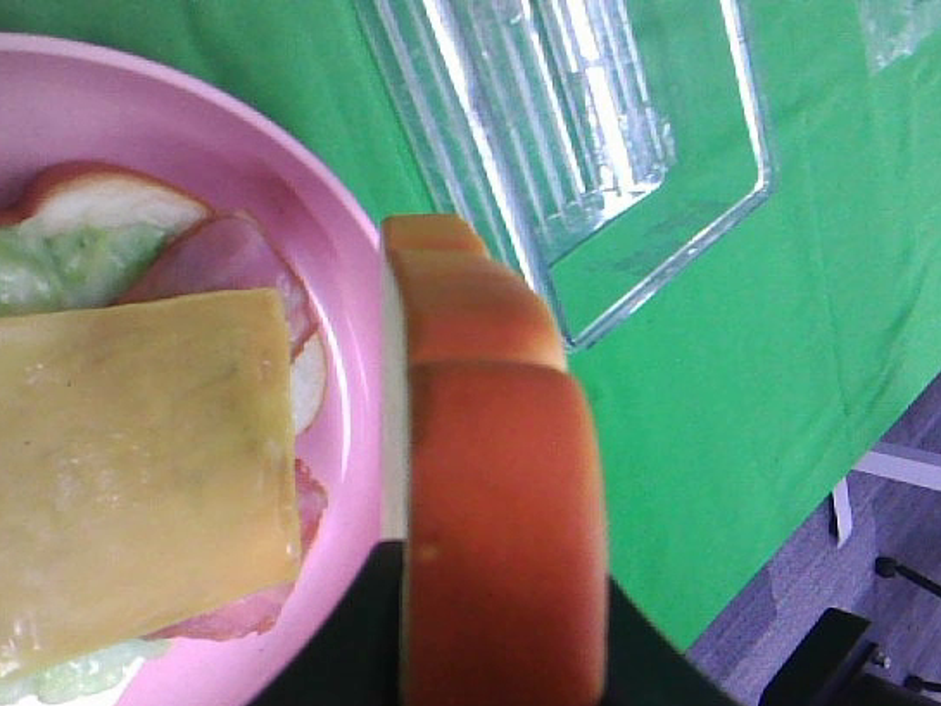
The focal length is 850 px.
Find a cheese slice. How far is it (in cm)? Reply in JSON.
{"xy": [111, 444], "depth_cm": 20.1}
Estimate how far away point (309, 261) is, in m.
0.25
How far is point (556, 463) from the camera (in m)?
0.08
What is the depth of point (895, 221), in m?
0.52
